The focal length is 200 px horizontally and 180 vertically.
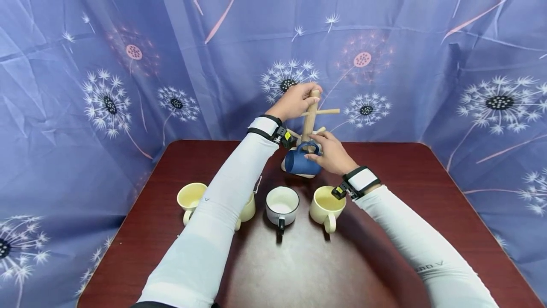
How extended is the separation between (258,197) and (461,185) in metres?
0.631

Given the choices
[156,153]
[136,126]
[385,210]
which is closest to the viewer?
[385,210]

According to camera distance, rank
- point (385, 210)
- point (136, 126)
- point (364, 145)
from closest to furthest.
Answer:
1. point (385, 210)
2. point (136, 126)
3. point (364, 145)

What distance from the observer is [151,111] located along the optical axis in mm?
667

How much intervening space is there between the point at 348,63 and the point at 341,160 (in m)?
0.309

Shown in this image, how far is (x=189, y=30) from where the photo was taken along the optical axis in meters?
0.481

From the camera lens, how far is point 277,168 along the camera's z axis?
2.242 ft

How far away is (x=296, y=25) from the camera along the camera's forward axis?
18.42 inches

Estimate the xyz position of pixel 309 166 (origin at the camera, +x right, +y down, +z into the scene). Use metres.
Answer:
(0.114, 0.040, 0.599)

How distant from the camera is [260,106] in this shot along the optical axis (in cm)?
66.1

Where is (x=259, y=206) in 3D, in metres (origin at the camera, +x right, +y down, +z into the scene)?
(-0.035, 0.174, 0.600)

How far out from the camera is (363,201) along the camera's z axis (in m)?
0.421

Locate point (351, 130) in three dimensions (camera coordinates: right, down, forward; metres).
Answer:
(0.292, -0.092, 0.735)

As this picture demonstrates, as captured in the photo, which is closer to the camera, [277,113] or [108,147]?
[277,113]

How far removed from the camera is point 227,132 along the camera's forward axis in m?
0.766

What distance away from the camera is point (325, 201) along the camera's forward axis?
0.553 m

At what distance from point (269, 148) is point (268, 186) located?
0.833ft

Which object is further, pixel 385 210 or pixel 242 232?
pixel 242 232

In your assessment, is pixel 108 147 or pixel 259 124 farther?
pixel 108 147

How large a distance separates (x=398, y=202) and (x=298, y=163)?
0.870ft

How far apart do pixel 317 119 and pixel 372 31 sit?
31.0 cm

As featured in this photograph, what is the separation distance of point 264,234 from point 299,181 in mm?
214

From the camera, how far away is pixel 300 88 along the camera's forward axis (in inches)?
17.66
